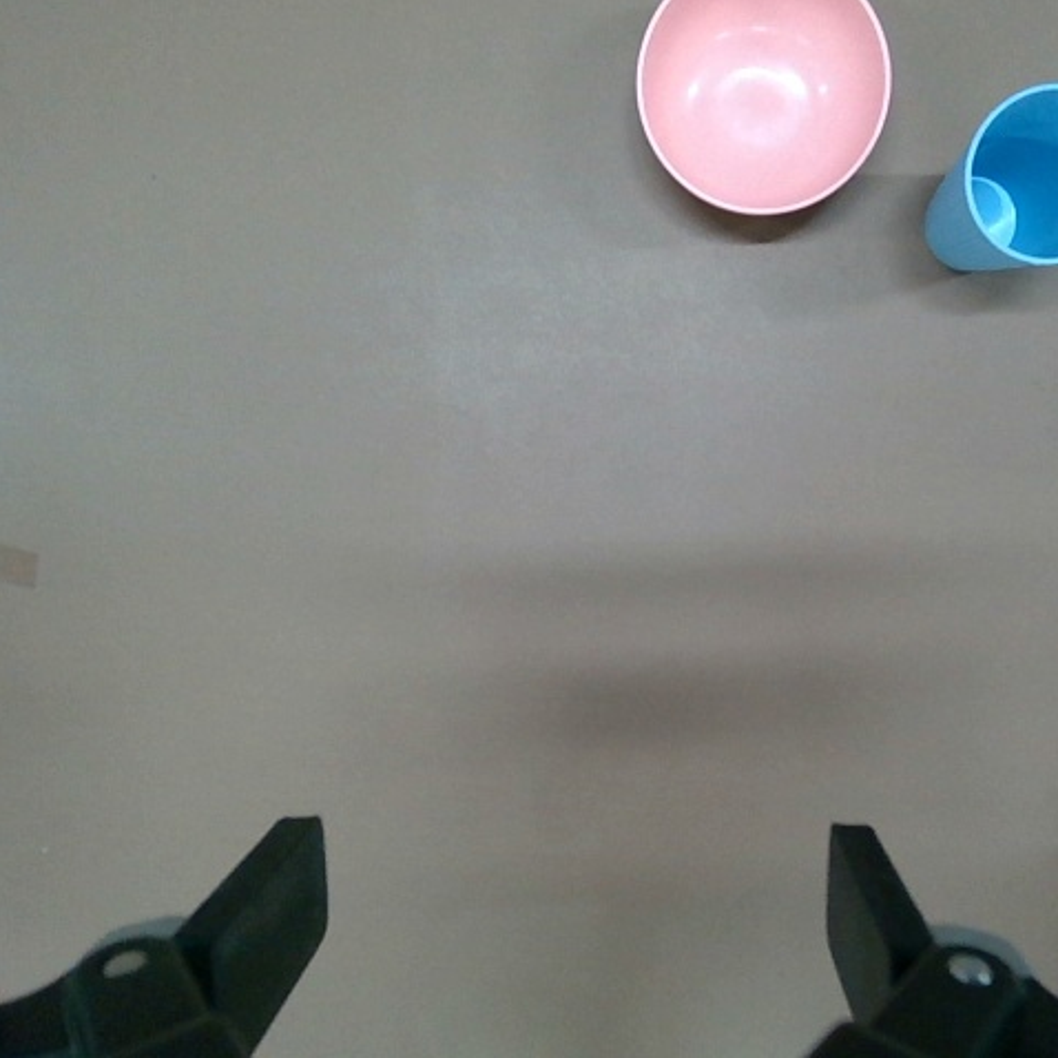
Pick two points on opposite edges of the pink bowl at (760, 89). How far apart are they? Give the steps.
Physical span ≈ 13.4 cm
Opposite edges: (640, 105), (886, 105)
Apparent span = 886 - 640 = 246 px
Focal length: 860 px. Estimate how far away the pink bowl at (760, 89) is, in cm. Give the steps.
Depth = focal length · physical span / apparent span = 860 · 13.4 / 246 = 46.8 cm
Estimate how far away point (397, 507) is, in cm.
53.8
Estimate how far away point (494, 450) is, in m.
0.532
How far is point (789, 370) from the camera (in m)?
0.524
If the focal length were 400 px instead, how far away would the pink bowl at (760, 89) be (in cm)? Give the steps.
Depth = focal length · physical span / apparent span = 400 · 13.4 / 246 = 21.8 cm
